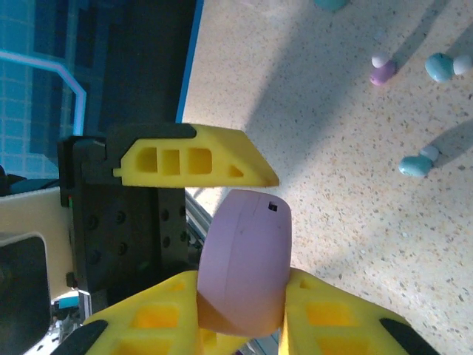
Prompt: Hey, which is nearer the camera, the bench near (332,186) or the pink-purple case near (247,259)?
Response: The pink-purple case.

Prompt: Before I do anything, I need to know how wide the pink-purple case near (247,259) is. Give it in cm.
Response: 2.5 centimeters.

